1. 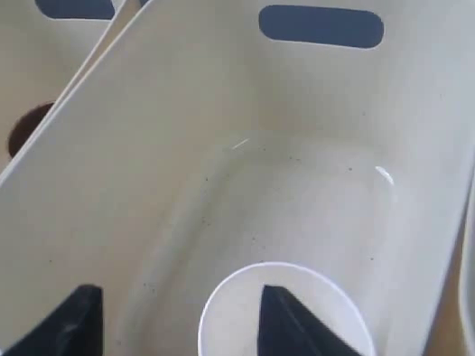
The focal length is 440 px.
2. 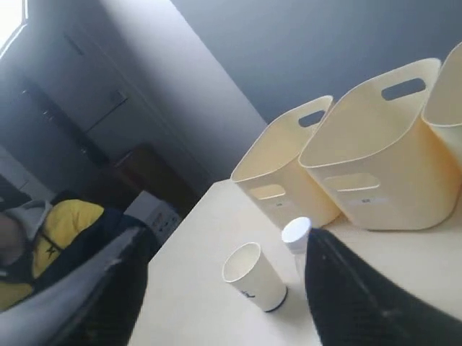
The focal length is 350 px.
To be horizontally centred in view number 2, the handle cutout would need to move left.
